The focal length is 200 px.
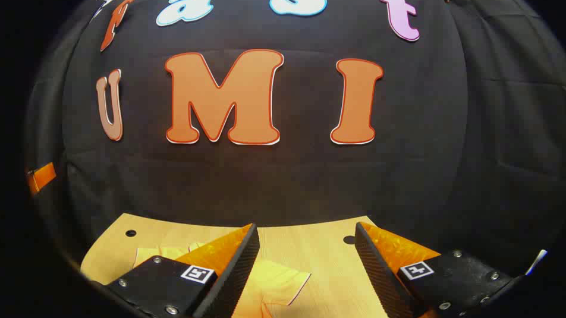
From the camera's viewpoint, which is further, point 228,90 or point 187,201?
point 187,201

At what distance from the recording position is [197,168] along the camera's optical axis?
0.588 meters

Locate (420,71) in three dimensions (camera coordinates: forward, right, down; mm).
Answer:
(498, 503, -362)

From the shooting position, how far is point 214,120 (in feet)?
1.738

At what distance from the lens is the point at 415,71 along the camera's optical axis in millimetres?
499

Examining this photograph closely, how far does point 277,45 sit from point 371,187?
0.662 metres

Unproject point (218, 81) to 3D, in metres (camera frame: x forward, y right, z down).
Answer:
(0.485, -0.191, -0.248)

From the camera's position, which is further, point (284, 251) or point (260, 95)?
point (284, 251)

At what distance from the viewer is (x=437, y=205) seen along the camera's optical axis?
23.71 inches

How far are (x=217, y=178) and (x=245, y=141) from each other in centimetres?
17.5

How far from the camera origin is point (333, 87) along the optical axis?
0.521m

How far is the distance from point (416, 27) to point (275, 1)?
541mm

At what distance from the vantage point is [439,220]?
586mm

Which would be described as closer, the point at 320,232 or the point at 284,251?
the point at 284,251

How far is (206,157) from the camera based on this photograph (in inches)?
22.65

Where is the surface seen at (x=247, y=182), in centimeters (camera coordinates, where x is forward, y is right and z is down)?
(62.5, -12.0, 9.1)

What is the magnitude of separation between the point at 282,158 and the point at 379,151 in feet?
1.143

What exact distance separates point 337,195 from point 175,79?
2.339 feet

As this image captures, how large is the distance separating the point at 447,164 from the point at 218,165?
895 mm

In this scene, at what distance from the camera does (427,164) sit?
0.660 metres

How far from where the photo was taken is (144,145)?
54.0cm
